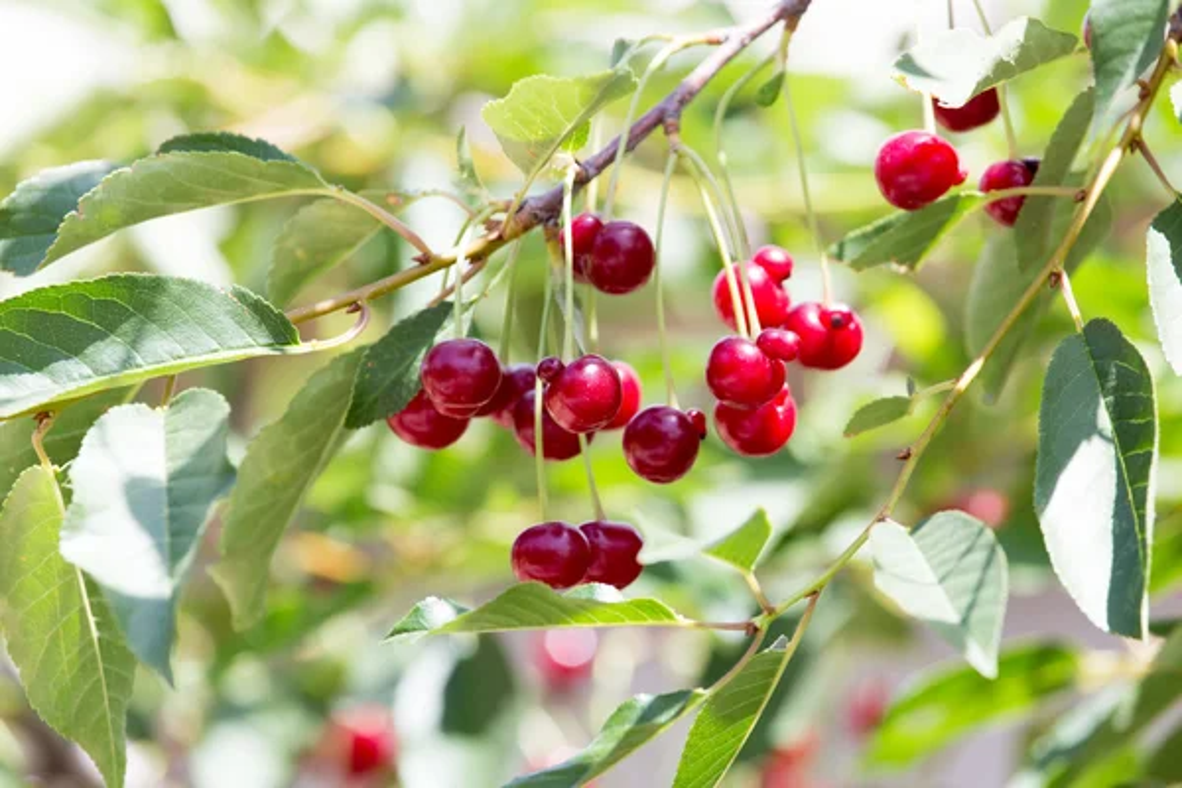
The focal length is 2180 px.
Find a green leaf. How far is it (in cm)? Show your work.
Pixel: (1098, 473)
Edges: (1094, 320), (1106, 631)
Apparent size = sqrt((1106 - 1094)^2 + (631 - 320)^2) = 311 px
Real size: about 5.8 cm
Distance from the camera = focal length * real size / apparent size = 2180 * 5.8 / 311 = 40.7 cm
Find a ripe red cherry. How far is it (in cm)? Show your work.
Pixel: (917, 170)
Edges: (875, 176), (958, 162)
Apparent size = sqrt((958 - 875)^2 + (176 - 162)^2) = 84 px
Real size: about 1.8 cm
Distance from the camera = focal length * real size / apparent size = 2180 * 1.8 / 84 = 46.7 cm
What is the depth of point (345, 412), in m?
0.447
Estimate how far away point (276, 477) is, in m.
0.441
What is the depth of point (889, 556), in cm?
39.8
